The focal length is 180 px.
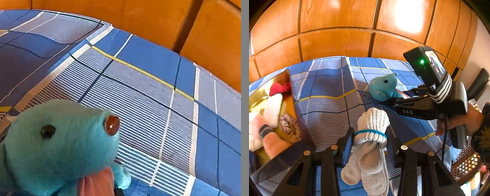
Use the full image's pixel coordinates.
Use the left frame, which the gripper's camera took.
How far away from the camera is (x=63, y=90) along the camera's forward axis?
0.583 feet

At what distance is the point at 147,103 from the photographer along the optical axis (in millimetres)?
205

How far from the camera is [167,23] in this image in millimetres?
345

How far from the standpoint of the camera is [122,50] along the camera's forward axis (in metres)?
0.273

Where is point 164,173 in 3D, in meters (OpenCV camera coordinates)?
(0.041, 0.065, 0.144)

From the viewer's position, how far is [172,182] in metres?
0.141

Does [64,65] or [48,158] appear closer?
[48,158]

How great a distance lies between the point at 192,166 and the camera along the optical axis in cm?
16.0

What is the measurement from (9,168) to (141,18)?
1.212 ft

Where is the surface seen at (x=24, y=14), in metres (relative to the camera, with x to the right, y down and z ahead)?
(-0.203, -0.211, 0.334)

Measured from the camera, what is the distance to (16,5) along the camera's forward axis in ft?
1.311

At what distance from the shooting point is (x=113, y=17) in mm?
371

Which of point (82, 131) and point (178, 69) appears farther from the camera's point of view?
point (178, 69)

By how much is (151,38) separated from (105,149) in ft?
1.144

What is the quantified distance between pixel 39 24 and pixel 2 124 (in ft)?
0.824

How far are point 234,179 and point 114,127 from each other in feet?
0.614

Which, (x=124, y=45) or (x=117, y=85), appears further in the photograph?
(x=124, y=45)
